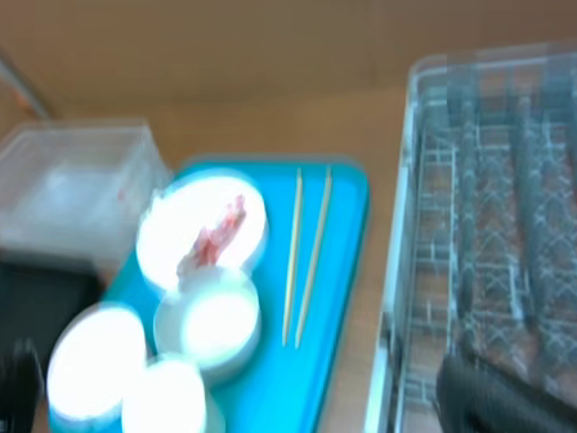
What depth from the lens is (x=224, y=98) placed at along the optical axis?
78.6 centimetres

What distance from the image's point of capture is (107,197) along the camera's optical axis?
51.4cm

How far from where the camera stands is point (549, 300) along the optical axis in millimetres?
392

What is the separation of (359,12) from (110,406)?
1.933 ft

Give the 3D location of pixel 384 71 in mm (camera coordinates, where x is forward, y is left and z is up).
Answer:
(661, -145, 223)

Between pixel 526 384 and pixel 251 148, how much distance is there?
0.61m

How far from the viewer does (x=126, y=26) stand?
2.336 feet

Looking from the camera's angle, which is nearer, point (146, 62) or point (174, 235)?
point (174, 235)

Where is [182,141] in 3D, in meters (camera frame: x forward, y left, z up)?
(0.733, 0.192, 0.135)

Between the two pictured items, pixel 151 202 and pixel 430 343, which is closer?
pixel 430 343

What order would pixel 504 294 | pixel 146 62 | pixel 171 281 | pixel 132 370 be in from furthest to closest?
pixel 146 62 → pixel 171 281 → pixel 132 370 → pixel 504 294

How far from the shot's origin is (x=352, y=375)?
411 millimetres

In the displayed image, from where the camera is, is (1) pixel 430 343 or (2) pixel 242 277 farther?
(2) pixel 242 277

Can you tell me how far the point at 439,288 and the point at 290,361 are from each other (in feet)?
0.55

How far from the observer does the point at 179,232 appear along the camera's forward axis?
0.58 m

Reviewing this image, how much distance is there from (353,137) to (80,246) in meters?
0.42

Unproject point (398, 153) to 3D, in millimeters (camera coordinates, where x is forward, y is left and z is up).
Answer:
(581, -145, 84)

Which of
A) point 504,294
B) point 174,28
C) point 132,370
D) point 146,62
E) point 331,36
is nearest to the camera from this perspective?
point 504,294

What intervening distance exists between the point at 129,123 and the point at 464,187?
0.64 m

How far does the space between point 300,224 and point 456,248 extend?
179mm

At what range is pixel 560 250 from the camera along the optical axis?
425 millimetres

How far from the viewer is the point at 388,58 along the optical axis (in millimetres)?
641

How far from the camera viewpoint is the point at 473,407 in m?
0.09
